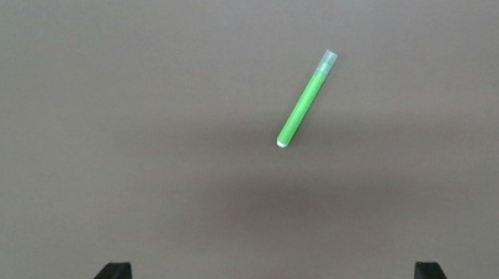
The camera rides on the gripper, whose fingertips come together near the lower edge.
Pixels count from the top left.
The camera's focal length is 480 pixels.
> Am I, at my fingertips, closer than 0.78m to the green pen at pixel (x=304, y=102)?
yep
